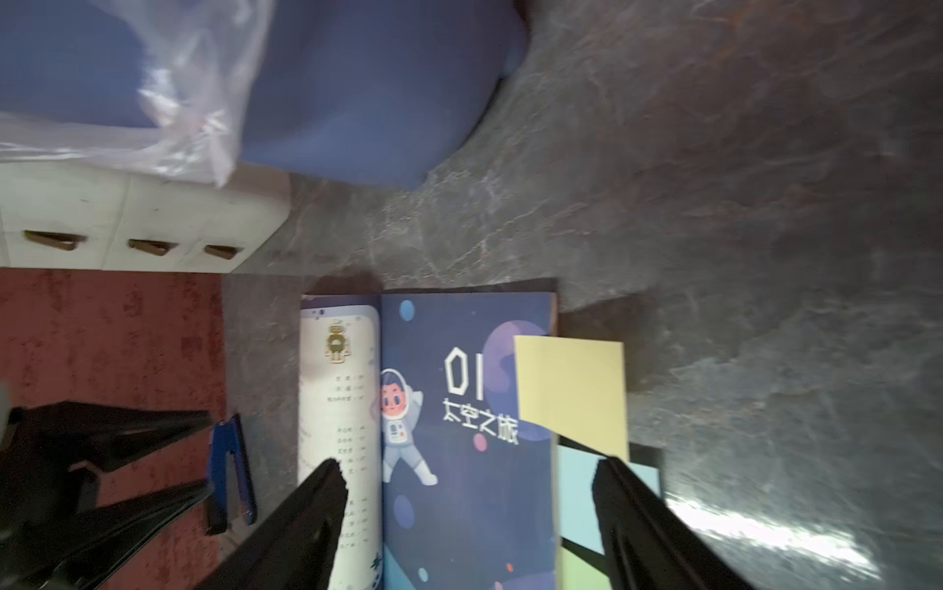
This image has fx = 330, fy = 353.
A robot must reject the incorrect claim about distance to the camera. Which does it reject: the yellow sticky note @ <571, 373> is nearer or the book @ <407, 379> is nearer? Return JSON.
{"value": "the book is nearer"}
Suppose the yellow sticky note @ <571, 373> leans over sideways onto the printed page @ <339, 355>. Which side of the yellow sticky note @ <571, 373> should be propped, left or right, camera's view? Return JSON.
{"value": "left"}
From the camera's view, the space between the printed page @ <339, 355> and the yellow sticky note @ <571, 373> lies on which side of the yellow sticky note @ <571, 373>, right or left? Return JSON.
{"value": "left"}
